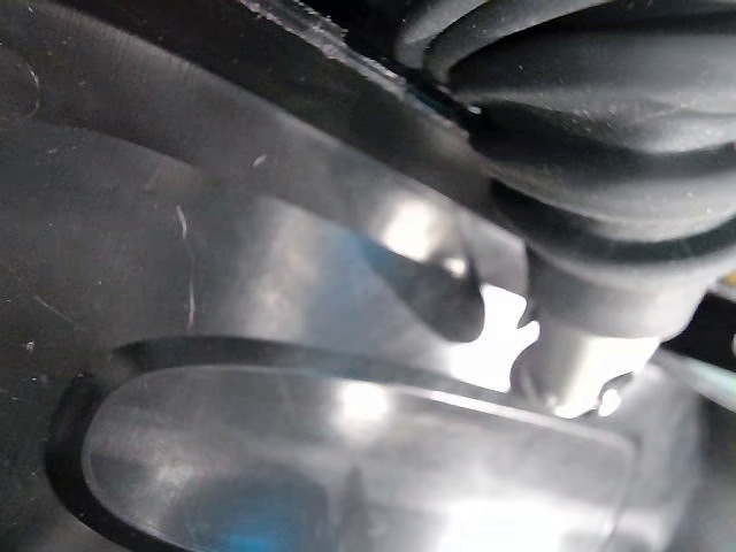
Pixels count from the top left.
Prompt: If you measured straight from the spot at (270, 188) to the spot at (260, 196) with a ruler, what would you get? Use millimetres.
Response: 4mm.

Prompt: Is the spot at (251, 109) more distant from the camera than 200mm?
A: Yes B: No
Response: B: No

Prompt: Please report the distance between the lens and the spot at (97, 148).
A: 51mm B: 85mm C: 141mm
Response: B: 85mm

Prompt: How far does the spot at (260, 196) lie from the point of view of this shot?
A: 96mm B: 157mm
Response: A: 96mm

